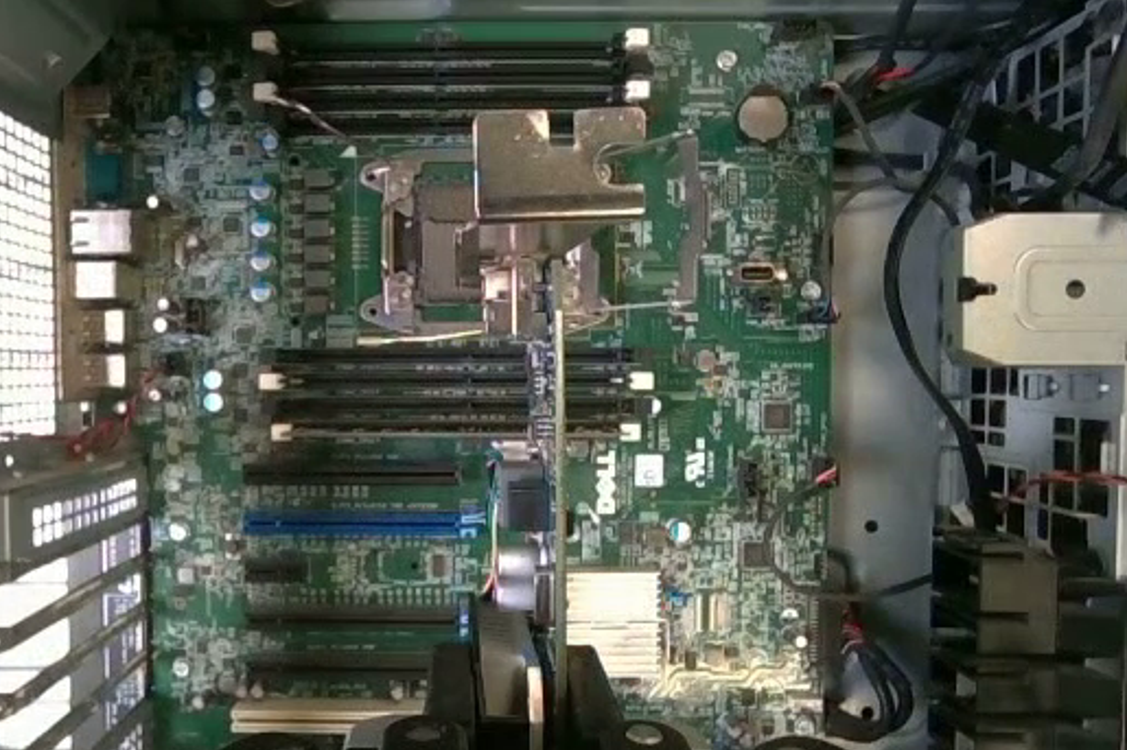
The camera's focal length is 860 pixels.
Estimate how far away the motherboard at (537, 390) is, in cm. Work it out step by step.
True size ≈ 28.6 cm
Endpoints: (135, 395), (829, 387)
Size in the image = √((829 - 135)² + (395 - 387)²) = 694 px
Distance from the camera = focal length · true size / size in the image = 860 · 28.6 / 694 = 35.4 cm
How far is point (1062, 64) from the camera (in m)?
0.304
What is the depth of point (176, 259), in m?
0.357
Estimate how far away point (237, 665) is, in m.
0.365
